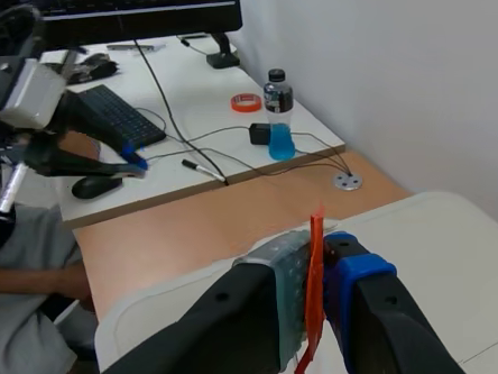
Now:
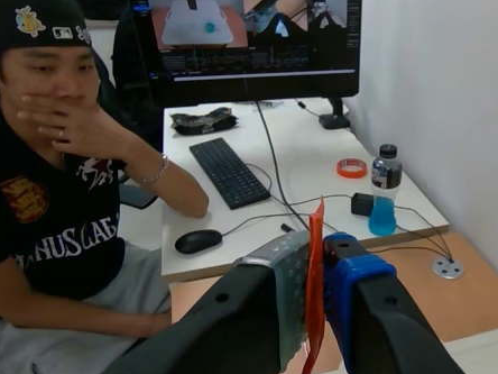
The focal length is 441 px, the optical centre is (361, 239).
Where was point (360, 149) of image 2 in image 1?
[252, 85]
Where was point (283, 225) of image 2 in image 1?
[184, 161]
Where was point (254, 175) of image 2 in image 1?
[145, 118]
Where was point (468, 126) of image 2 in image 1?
[349, 45]
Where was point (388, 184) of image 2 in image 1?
[281, 108]
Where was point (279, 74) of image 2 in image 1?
[156, 10]
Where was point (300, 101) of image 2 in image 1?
[182, 39]
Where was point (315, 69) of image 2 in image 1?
[193, 2]
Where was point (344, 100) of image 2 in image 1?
[230, 37]
